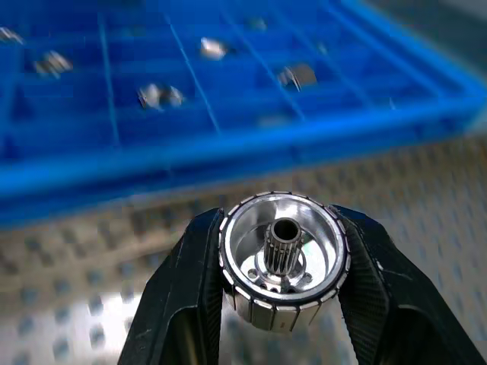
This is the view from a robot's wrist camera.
Operator: Set the gripper width for the metal roller: how wide is it (millimeters)? Roughly is fine.
Robot: 33 millimetres
